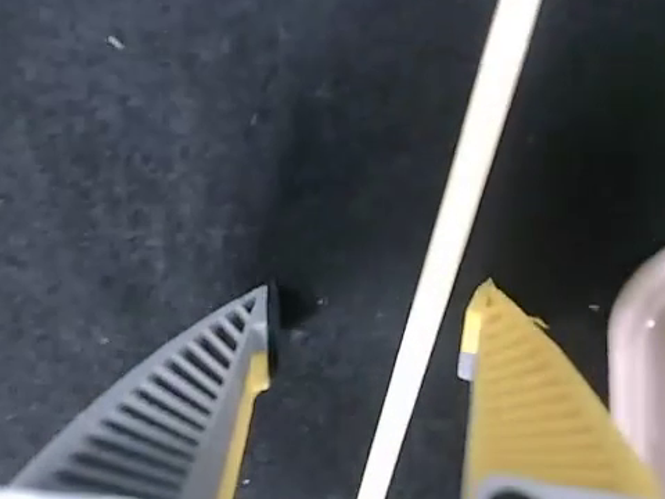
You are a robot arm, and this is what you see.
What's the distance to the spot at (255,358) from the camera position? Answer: Estimated at 0.108 m.
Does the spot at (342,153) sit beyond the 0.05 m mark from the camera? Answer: Yep
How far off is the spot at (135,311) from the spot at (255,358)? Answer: About 0.027 m.
